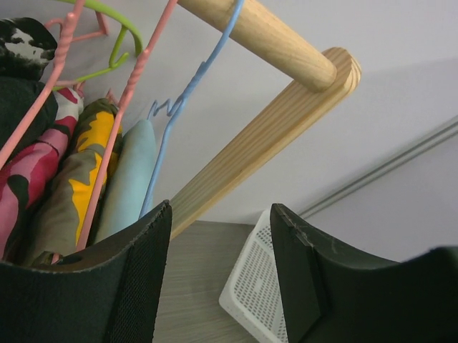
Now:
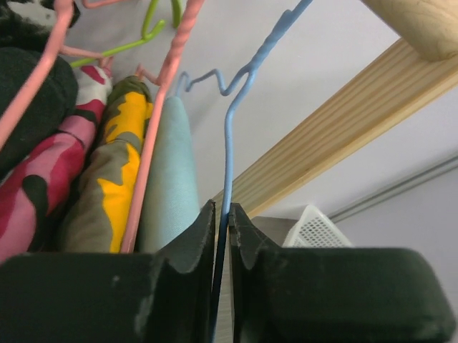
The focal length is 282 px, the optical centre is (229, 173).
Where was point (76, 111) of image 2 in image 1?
[54, 126]
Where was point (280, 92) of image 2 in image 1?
[229, 110]
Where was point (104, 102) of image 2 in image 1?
[76, 118]
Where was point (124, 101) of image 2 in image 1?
[95, 119]
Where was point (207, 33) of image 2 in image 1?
[165, 61]
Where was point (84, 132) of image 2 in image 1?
[59, 142]
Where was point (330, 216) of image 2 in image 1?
hidden
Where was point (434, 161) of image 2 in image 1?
[368, 168]
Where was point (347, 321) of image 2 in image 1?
on the gripper
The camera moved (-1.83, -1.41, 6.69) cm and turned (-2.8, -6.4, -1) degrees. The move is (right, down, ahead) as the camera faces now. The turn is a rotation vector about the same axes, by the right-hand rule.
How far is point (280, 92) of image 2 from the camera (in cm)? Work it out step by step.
In image 1: (229, 110)
Lens distortion: small
Without the rotation = (229, 110) rotated by (2.8, 6.4, 1) degrees = (262, 95)
Parallax in x = 262 - 280 = -18 px
Pixels from centre = 262 - 229 = 33 px
Depth = (focal length * move right - pixels from centre * move ahead) / parallax = (282 * (-1.83) - 33 * 6.69) / (-18) = (-516.06 - 220.77) / (-18) = -736.83 / (-18) = 40.9 cm
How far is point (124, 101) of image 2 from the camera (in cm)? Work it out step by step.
In image 1: (95, 119)
Lens distortion: small
Without the rotation = (95, 119) rotated by (2.8, 6.4, 1) degrees = (132, 105)
Parallax in x = 132 - 124 = 8 px, too small to triangulate
Depth by eye: about 28.5 cm
